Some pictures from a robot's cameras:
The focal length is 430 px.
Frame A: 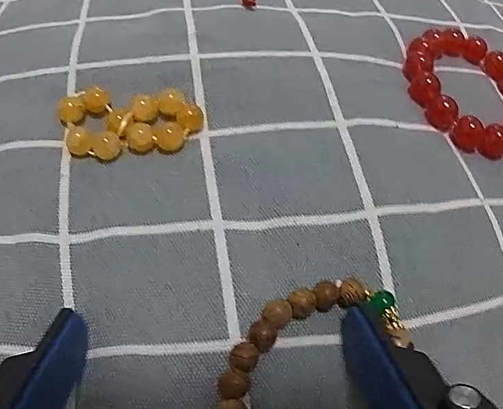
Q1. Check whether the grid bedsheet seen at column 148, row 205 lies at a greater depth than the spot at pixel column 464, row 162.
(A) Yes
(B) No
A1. (B) No

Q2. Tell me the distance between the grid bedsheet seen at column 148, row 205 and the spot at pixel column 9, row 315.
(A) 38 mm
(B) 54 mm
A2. (B) 54 mm

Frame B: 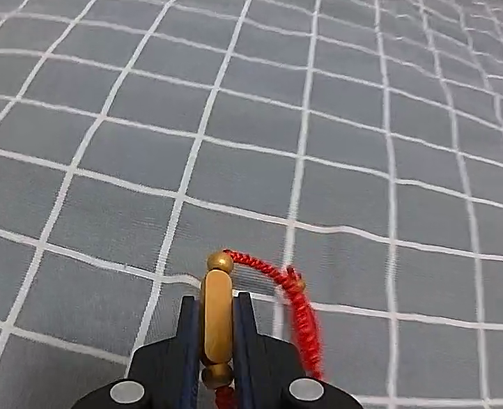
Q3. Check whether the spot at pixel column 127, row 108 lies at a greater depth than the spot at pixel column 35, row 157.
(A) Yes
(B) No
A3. (A) Yes

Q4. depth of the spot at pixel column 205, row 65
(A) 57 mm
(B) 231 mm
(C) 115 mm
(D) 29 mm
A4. (B) 231 mm

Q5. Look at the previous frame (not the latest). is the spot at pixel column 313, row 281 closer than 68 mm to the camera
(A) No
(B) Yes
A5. (A) No

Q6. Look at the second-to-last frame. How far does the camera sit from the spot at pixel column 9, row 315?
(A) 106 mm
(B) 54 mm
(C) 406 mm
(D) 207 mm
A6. (A) 106 mm

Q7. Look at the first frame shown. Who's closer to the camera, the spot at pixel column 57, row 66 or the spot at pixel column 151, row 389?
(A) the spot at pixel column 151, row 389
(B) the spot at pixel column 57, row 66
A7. (A) the spot at pixel column 151, row 389

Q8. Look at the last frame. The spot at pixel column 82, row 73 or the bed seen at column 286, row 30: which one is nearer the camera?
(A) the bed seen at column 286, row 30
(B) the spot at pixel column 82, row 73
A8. (B) the spot at pixel column 82, row 73

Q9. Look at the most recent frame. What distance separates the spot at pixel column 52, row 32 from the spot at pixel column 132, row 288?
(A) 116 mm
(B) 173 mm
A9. (B) 173 mm

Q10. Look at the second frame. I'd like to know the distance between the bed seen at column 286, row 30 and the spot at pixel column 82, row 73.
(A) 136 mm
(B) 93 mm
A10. (A) 136 mm

